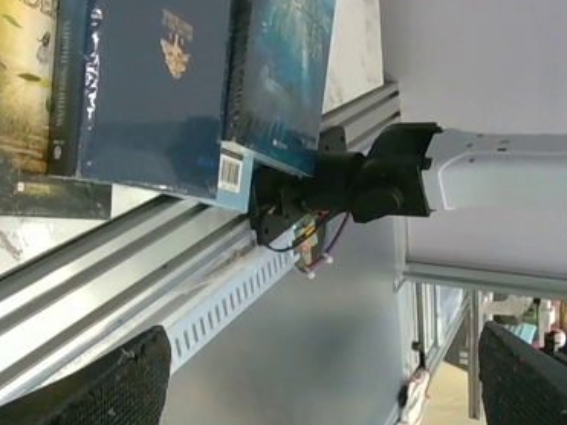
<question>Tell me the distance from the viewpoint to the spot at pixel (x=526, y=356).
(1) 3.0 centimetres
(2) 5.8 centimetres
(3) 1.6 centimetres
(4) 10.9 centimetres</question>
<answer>4</answer>
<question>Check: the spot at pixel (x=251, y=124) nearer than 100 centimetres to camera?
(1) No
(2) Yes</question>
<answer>2</answer>
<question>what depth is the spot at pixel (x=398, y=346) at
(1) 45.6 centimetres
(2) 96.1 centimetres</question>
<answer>2</answer>
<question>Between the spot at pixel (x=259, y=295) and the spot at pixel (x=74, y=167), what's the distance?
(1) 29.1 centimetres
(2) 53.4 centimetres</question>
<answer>1</answer>
